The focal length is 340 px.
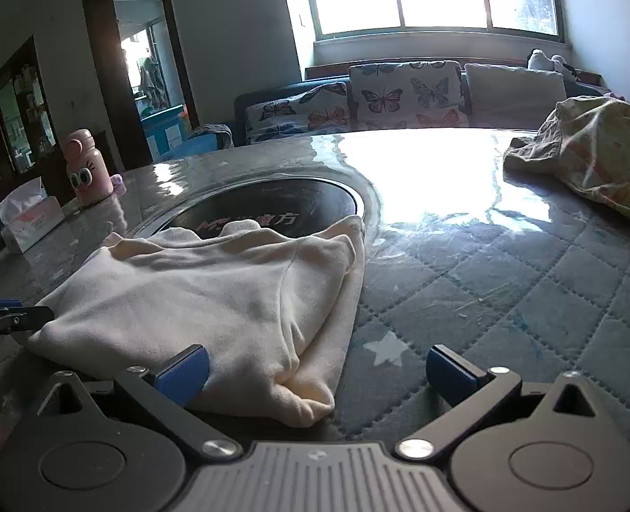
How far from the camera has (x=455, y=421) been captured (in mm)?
63

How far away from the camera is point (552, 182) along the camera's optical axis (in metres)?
0.30

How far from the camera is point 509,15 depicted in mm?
1781

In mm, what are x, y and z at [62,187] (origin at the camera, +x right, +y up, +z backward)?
(-2339, 668, -2427)

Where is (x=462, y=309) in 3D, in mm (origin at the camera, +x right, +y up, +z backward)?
(84, -30, -178)

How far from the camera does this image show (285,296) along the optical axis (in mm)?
176

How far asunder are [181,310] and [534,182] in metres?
0.36

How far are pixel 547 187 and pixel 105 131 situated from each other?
9.583 feet

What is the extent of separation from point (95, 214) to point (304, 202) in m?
0.39

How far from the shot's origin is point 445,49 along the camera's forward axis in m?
2.00

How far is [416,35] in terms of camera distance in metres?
2.01

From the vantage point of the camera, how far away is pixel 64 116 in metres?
2.20

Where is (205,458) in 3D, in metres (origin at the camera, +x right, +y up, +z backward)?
(-0.020, -0.037, -0.051)

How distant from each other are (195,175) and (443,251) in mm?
438

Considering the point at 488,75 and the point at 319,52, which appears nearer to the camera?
the point at 488,75

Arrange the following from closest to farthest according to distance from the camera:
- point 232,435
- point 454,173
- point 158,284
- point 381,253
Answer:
point 232,435 → point 158,284 → point 381,253 → point 454,173

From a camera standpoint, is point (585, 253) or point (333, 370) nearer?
point (333, 370)

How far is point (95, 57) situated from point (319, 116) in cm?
200.0

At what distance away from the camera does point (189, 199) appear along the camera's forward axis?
1.407ft

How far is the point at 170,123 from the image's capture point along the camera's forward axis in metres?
3.16

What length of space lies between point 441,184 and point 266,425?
289 millimetres

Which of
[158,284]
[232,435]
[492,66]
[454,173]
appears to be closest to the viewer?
[232,435]

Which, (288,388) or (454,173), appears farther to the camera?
(454,173)
